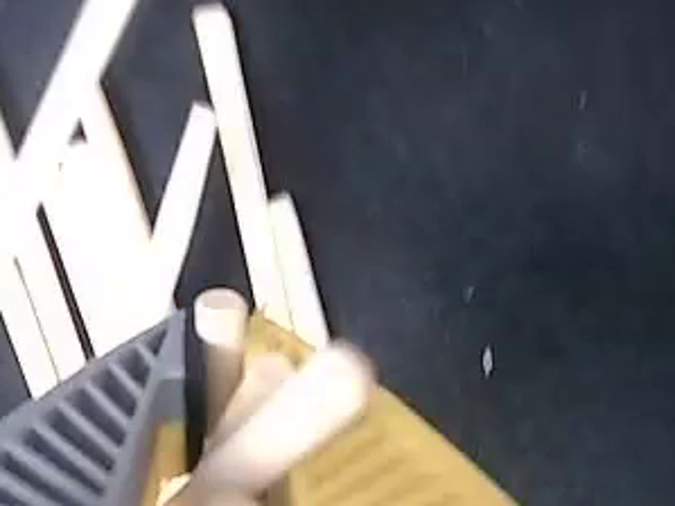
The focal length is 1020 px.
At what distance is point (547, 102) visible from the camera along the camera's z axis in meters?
0.167

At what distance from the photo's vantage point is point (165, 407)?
0.117 meters

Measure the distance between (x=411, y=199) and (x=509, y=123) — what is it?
0.067 feet

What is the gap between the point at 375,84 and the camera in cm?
16.6

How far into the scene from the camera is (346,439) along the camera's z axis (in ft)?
0.379

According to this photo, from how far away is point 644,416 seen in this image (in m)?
0.192

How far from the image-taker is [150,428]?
112 mm

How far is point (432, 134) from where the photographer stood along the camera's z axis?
16.9cm

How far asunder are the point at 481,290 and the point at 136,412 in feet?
0.277

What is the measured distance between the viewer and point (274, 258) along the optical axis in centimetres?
17.7

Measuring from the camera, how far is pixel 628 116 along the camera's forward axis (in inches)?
6.62

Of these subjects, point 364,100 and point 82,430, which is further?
point 364,100

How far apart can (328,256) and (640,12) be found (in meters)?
0.064

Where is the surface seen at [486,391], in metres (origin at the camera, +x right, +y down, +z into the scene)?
(0.027, 0.025, 0.189)

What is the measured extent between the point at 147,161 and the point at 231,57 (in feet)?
0.077

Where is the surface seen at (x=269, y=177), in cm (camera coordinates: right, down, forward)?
(-1.1, -1.3, 17.3)

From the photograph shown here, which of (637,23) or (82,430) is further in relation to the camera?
(637,23)

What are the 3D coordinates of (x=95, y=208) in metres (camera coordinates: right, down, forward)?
(-0.042, -0.008, 0.174)

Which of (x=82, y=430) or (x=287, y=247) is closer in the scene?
(x=82, y=430)

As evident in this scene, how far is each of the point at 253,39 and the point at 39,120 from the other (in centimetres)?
3.9

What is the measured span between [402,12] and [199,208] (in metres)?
0.048
